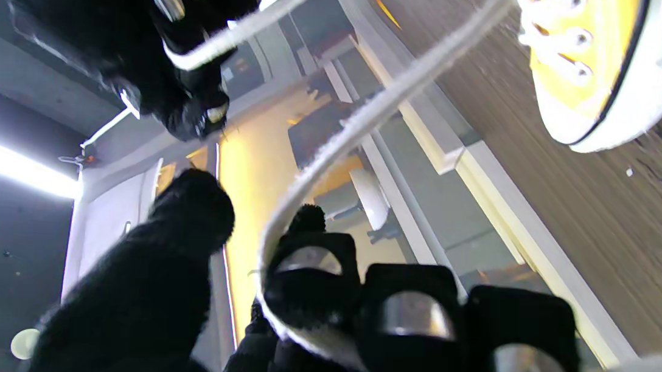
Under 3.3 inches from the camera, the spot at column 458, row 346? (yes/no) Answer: Yes.
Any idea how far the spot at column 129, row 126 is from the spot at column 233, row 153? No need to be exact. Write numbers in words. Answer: Eighteen inches.
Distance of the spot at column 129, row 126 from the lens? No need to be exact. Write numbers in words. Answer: Forty inches.
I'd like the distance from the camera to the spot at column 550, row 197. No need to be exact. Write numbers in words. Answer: Fifteen inches.
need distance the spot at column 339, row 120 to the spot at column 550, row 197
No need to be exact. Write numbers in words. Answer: Seventeen inches.
